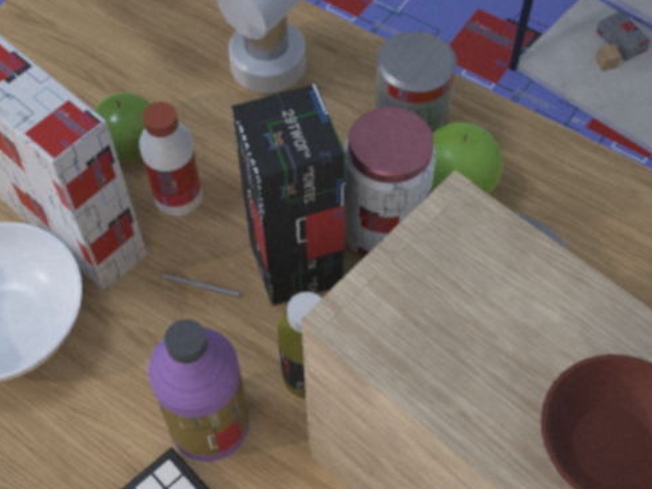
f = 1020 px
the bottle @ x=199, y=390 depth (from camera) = 0.755 meters
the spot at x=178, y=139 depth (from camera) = 0.910 meters
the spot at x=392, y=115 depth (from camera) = 0.870 meters
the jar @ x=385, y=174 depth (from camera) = 0.840 meters
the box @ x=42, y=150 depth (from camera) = 0.777 meters
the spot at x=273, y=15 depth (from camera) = 0.975 meters
